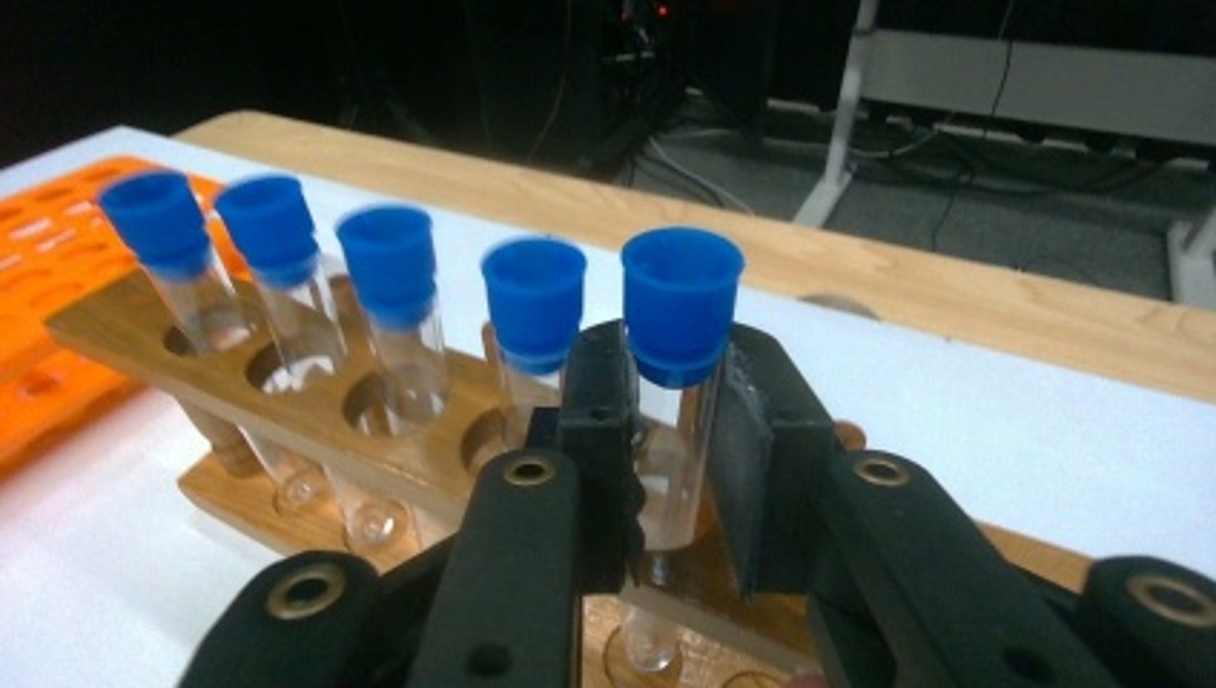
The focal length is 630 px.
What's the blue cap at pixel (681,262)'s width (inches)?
About 0.5 inches across.
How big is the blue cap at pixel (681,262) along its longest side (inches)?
About 0.7 inches.
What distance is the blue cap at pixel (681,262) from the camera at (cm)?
That's 7.4 centimetres.
